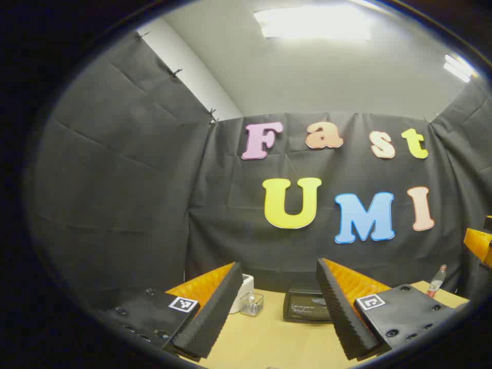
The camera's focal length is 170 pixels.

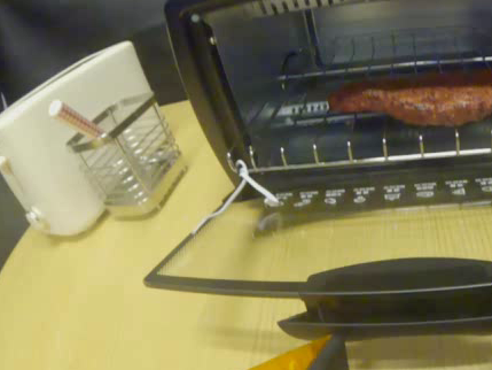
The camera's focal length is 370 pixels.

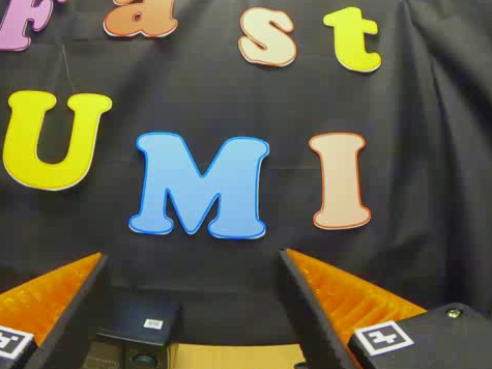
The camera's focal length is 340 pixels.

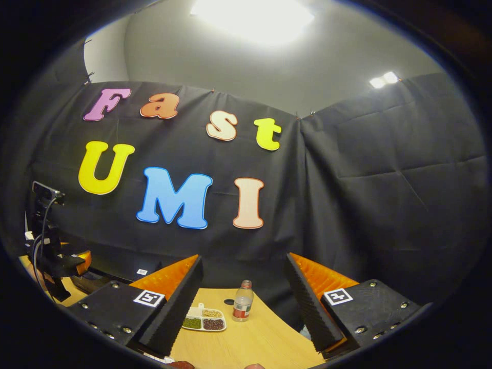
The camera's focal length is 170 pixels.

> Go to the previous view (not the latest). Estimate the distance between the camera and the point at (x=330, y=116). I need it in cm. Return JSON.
{"estimate_cm": 90.0}
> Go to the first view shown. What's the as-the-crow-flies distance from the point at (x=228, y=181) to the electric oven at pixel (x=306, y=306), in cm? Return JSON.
{"estimate_cm": 97.5}
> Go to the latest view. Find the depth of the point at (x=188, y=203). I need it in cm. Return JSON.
{"estimate_cm": 73.9}
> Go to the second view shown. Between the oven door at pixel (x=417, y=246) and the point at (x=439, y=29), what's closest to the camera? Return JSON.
{"estimate": "oven door at pixel (x=417, y=246)"}
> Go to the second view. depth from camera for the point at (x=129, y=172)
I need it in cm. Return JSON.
{"estimate_cm": 38.8}
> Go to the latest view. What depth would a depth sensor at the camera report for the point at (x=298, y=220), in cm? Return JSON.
{"estimate_cm": 90.2}
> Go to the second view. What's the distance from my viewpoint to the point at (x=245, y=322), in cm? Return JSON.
{"estimate_cm": 24.1}
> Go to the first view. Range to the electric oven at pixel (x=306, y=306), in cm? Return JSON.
{"estimate_cm": 40.3}
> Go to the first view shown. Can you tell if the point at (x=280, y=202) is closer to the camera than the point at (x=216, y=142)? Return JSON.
{"estimate": true}
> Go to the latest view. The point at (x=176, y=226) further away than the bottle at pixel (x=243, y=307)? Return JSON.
{"estimate": true}
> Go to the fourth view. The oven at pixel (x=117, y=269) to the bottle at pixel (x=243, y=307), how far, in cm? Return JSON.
{"estimate_cm": 41.4}
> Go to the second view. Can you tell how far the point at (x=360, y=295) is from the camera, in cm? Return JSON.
{"estimate_cm": 13.3}
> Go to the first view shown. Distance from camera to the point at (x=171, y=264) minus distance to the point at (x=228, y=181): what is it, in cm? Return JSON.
{"estimate_cm": -30.2}
